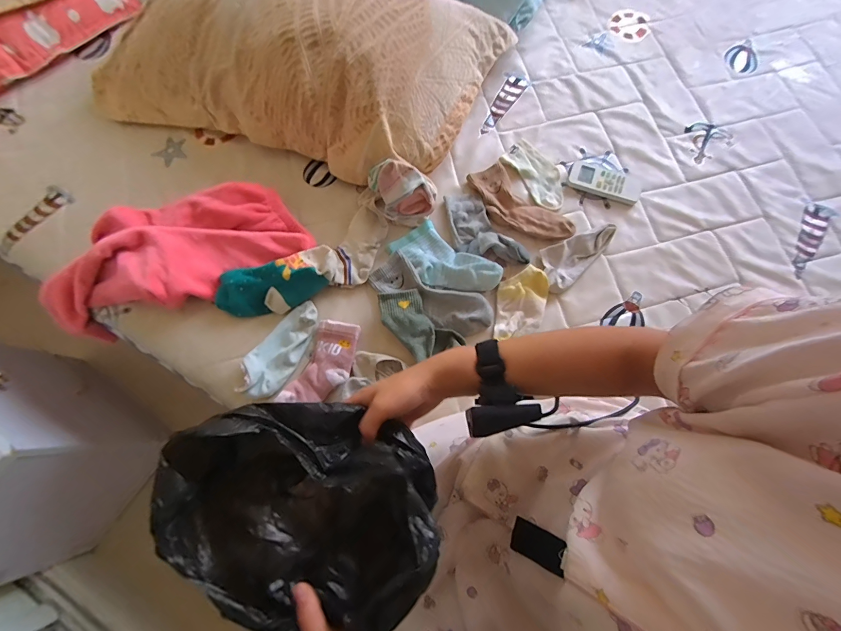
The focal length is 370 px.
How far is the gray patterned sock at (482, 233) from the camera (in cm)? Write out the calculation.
Edge pixels: (455, 192), (522, 264)
Real span parallel to the image plane ≈ 17.3 cm
Span in the image = √((522 - 455)² + (264 - 192)²) = 98 px
Distance from the camera = focal length · real span / span in the image = 370 · 17.3 / 98 = 65.3 cm
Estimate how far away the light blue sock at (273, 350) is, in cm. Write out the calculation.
Edge pixels: (238, 390), (317, 311)
Real span parallel to the image plane ≈ 18.0 cm
Span in the image = √((317 - 238)² + (390 - 311)²) = 112 px
Distance from the camera = focal length · real span / span in the image = 370 · 18.0 / 112 = 59.5 cm
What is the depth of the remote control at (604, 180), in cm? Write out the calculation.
Edge pixels: (568, 172), (640, 194)
Real span parallel to the image plane ≈ 14.0 cm
Span in the image = √((640 - 568)² + (194 - 172)²) = 75 px
Distance from the camera = focal length · real span / span in the image = 370 · 14.0 / 75 = 69.1 cm
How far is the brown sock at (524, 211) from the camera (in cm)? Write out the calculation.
Edge pixels: (473, 173), (555, 240)
Real span parallel to the image plane ≈ 19.2 cm
Span in the image = √((555 - 473)² + (240 - 173)²) = 106 px
Distance from the camera = focal length · real span / span in the image = 370 · 19.2 / 106 = 67.0 cm
